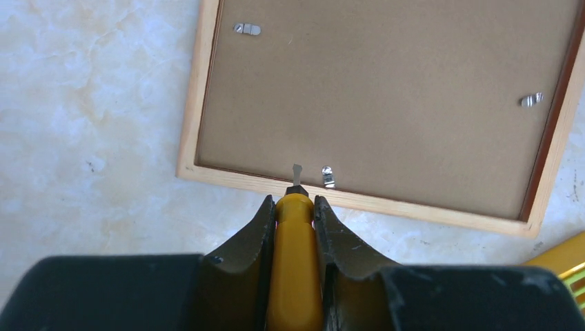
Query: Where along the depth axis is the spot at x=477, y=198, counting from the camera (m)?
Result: It's roughly 0.282 meters from the lens.
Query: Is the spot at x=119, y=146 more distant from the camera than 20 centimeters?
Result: Yes.
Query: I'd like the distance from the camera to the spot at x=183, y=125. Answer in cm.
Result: About 25.6 centimeters from the camera.
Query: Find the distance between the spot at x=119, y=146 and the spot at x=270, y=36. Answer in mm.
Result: It comes to 163 millimeters.
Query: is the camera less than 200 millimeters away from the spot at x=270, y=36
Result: No.
